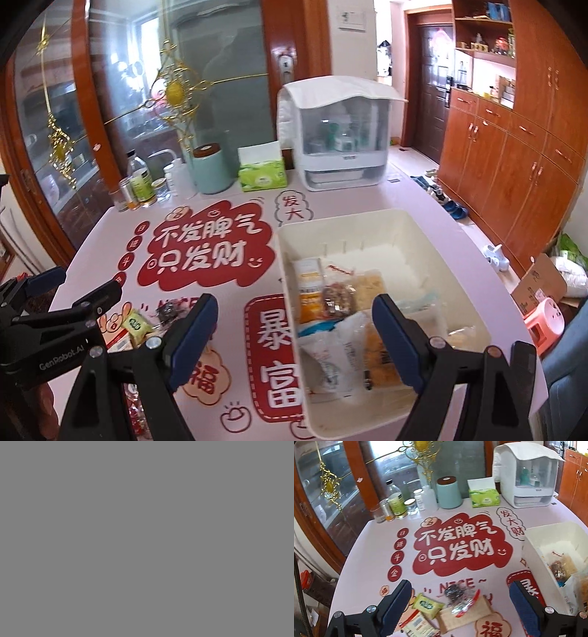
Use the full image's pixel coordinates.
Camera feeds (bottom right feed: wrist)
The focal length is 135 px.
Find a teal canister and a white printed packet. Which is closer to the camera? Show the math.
Teal canister: at (449, 493), depth ~ 54.9 cm
White printed packet: at (420, 629), depth ~ 25.2 cm
Depths: 25.2 < 54.9
Closer to the camera: white printed packet
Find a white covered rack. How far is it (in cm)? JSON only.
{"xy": [528, 480], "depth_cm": 45.8}
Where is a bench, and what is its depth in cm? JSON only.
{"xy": [372, 550], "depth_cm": 47.5}
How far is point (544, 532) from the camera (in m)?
0.348
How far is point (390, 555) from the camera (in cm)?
44.5
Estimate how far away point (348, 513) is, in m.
1.187
